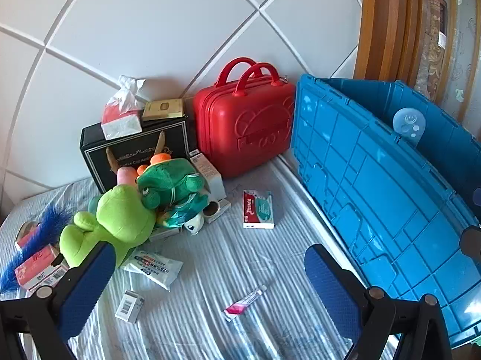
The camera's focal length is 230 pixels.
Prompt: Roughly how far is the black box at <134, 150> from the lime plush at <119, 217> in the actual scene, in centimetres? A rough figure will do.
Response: About 22 cm.

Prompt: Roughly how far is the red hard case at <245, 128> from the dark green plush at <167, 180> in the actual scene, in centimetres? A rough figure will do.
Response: About 22 cm.

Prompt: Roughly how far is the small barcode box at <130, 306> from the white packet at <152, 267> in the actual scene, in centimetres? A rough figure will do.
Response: About 9 cm.

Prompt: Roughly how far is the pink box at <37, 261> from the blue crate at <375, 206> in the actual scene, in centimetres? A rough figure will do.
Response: About 62 cm.

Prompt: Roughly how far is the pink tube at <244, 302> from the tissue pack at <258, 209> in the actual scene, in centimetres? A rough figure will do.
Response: About 22 cm.

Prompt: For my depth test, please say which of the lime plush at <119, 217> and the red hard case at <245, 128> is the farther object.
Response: The red hard case, by depth.

